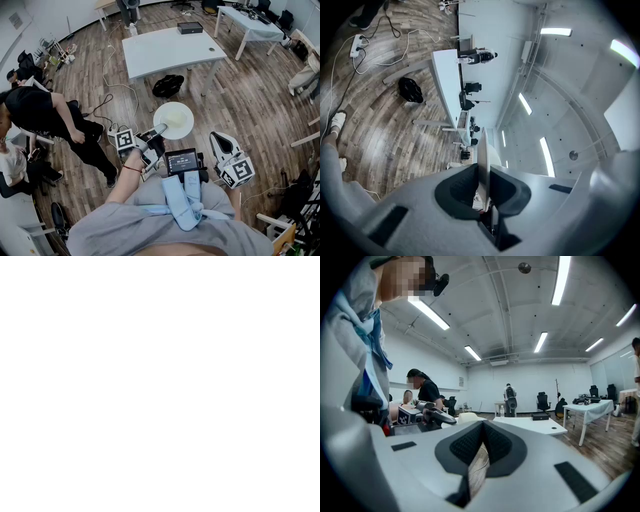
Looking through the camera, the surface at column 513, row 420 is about 1.01 meters away.
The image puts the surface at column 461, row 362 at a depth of 4.05 meters.
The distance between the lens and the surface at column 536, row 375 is 3.46 meters.
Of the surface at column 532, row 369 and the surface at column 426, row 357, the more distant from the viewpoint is the surface at column 532, row 369.
